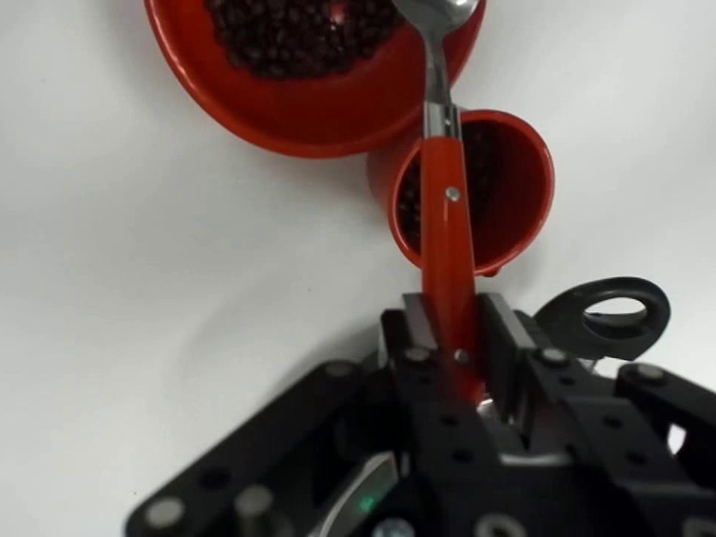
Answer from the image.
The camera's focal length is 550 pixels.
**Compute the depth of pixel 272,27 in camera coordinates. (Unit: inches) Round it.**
12

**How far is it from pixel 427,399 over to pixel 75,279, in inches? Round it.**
12

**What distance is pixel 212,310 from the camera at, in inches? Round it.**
14

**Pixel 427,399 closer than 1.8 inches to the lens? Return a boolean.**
false

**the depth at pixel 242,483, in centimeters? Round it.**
9

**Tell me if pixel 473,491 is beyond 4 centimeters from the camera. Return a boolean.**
true

